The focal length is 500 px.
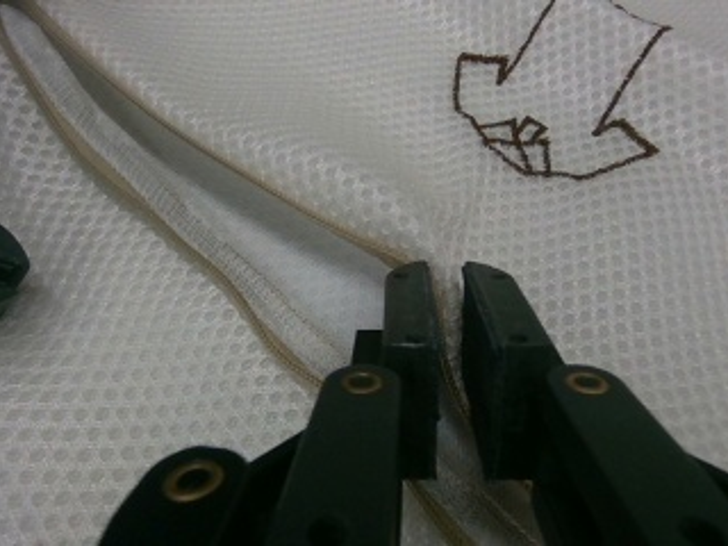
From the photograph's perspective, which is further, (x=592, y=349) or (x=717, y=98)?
(x=717, y=98)

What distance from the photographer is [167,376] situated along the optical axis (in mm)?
94

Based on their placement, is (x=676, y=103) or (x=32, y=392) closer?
(x=32, y=392)

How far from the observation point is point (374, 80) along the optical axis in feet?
0.468

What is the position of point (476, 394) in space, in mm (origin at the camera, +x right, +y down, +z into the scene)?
(19, 20, 80)

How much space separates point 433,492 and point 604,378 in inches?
1.40

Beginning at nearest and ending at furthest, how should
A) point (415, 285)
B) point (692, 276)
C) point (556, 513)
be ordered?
1. point (556, 513)
2. point (415, 285)
3. point (692, 276)

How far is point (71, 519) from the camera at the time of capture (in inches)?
3.27

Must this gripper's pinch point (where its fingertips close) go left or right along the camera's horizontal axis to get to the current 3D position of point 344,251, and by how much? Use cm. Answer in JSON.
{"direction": "left", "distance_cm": 2.2}

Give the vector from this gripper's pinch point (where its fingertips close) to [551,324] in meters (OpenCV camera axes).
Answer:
(0.019, 0.004, -0.016)

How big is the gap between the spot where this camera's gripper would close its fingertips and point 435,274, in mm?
18

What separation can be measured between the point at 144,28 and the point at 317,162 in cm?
9.0

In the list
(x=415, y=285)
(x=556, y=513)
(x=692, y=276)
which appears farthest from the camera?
(x=692, y=276)

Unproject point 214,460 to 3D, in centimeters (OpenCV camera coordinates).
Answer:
(-1.7, 2.1, 5.8)

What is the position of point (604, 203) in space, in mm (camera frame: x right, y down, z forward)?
(61, -18, 120)

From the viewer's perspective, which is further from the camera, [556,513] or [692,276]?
[692,276]

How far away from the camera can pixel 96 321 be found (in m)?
0.099

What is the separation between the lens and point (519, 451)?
0.236ft

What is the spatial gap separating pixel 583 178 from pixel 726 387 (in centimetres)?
6.0

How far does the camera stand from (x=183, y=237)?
106 millimetres

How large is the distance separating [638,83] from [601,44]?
0.015 metres

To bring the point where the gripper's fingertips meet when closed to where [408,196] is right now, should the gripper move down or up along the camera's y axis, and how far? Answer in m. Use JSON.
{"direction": "up", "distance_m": 0.021}

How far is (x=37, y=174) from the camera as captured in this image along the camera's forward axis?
0.371ft

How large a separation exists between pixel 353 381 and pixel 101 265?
6.6 cm

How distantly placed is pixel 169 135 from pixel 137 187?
0.014 metres

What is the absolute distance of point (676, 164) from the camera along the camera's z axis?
0.404 feet

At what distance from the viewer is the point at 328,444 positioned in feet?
0.180
